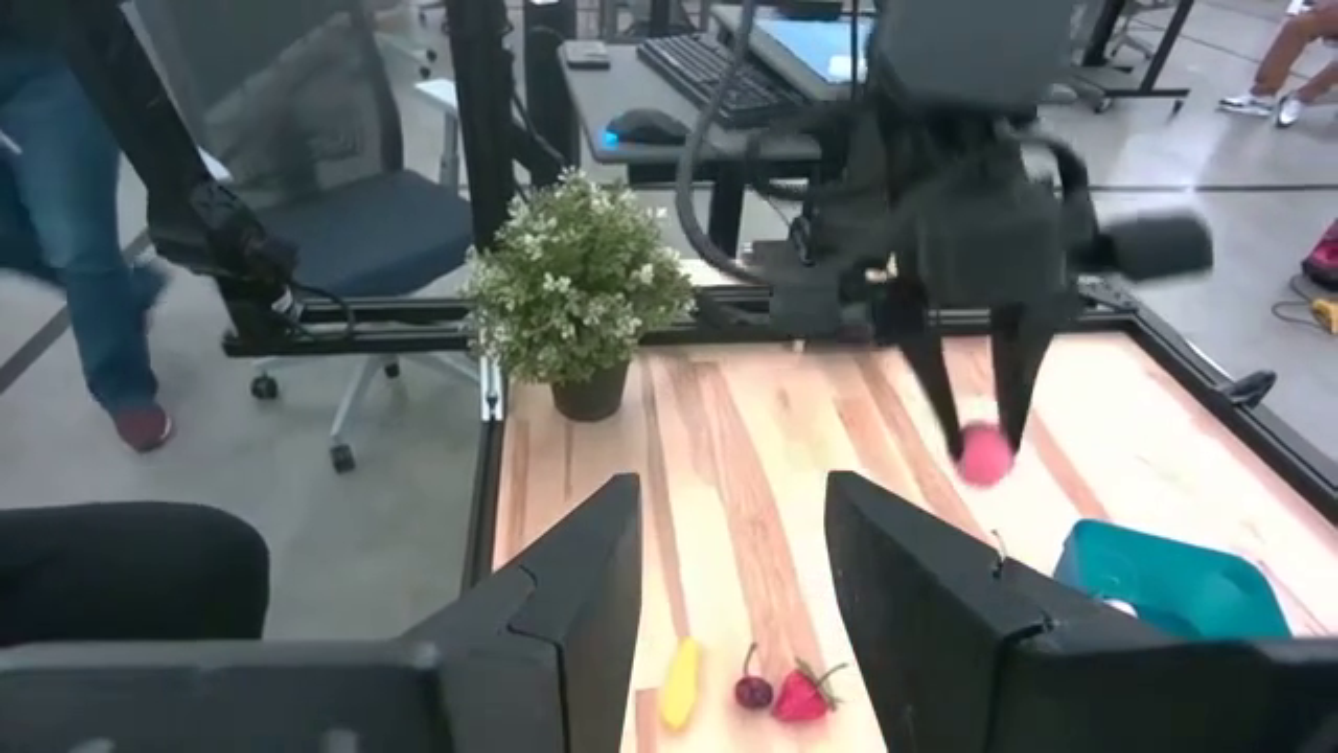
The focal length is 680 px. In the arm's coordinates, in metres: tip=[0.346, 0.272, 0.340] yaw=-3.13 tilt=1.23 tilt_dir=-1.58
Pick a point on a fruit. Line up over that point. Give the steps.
Fruit: pixel (979, 452)
Going straight down, the gripper lands: below the picture
Error right in the picture ~ 0.150 m
Error up in the picture ~ 0.159 m
Picture right, in the arm's axes = (cos(yaw), sin(yaw)) = (cos(-3.13), sin(-3.13)) = (-1.000, -0.012)
Picture up, in the arm's axes = (-sin(yaw), cos(yaw)) = (0.012, -1.000)
Move = error right * picture right + error up * picture up = 0.150 * (-1.000, -0.012) + 0.159 * (0.012, -1.000) = (-0.148, -0.161) m
Goal = tip + move = (0.346, 0.272) + (-0.148, -0.161) = (0.198, 0.111) m
Length of the move = sqrt((-0.148)**2 + (-0.161)**2) = 0.219 m
Lined up to begin with (within 0.02 m)? 0.219 >= 0.02, so no
